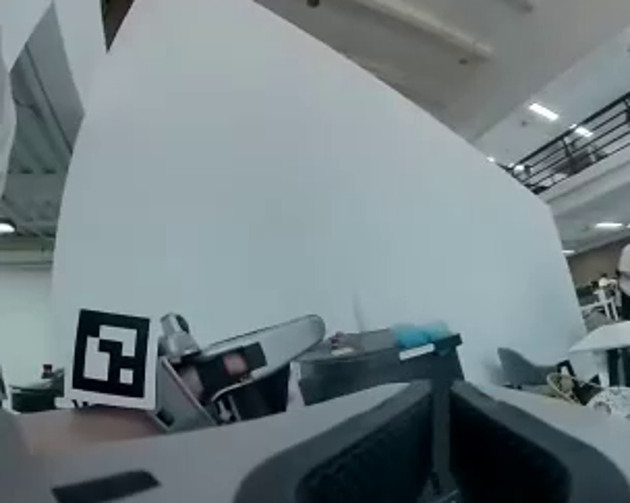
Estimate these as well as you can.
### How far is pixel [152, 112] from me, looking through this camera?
169 centimeters

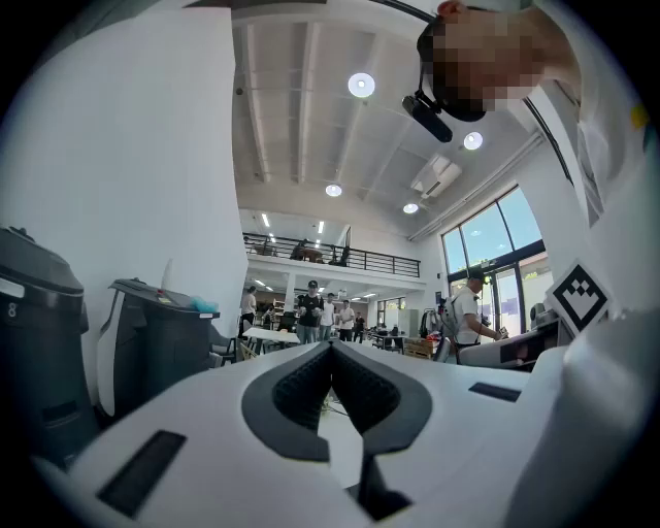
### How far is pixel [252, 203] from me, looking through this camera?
534 centimeters

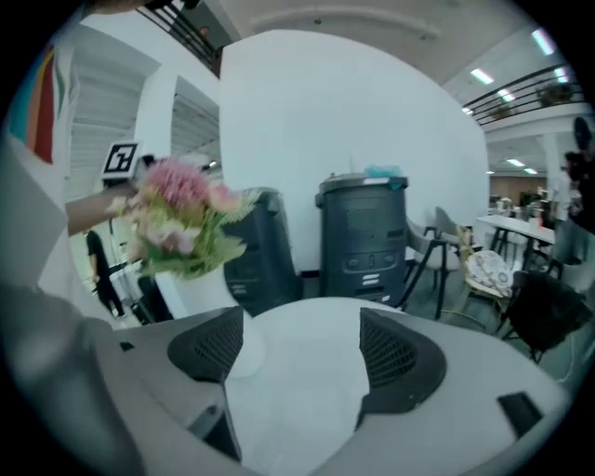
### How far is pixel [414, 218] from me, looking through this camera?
130 centimeters

